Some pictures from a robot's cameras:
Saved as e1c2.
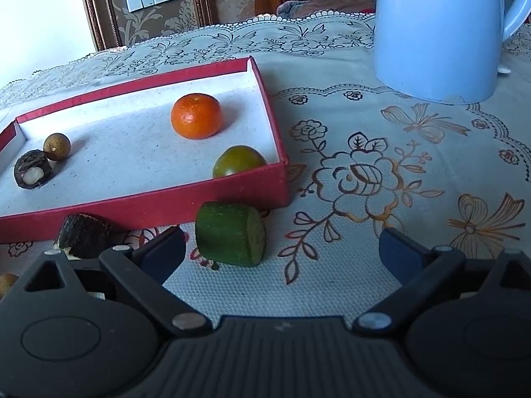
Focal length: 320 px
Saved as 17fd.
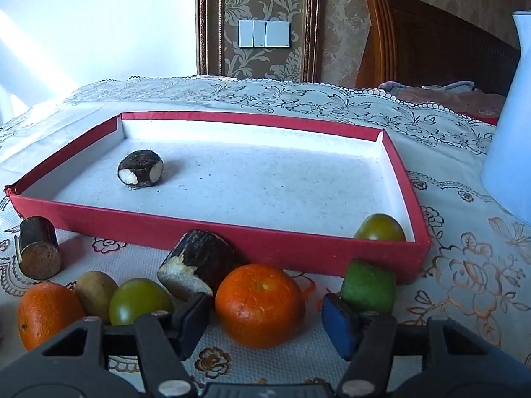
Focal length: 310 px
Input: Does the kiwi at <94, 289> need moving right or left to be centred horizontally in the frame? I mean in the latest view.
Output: right
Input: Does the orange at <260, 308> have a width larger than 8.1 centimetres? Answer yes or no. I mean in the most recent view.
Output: no
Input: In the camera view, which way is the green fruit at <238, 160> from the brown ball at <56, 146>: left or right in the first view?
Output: right
